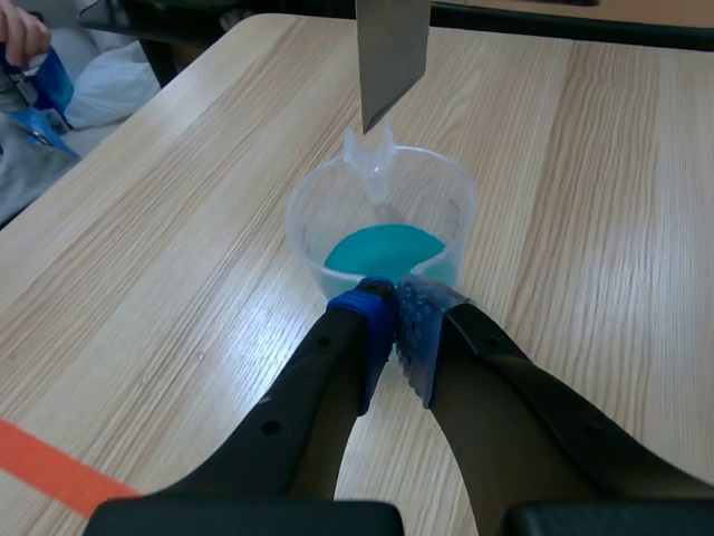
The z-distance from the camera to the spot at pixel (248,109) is 43 cm.
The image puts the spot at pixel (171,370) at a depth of 27 cm.
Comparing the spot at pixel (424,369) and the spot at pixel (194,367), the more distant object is the spot at pixel (194,367).
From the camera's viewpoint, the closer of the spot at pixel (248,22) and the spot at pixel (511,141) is the spot at pixel (511,141).
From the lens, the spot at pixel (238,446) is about 6 cm away.
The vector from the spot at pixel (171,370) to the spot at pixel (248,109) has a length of 27 cm.
